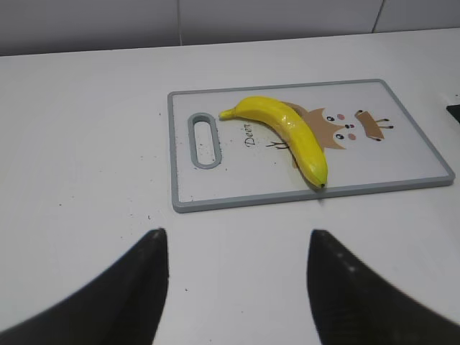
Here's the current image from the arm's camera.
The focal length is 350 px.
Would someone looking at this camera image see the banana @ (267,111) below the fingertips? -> no
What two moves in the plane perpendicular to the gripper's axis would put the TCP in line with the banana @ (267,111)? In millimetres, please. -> right by 46 mm; down by 38 mm
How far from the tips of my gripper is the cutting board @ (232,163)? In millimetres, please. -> about 332 mm
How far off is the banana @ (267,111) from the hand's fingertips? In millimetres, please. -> about 376 mm
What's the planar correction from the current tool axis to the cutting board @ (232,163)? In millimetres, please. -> left by 1 mm; down by 94 mm
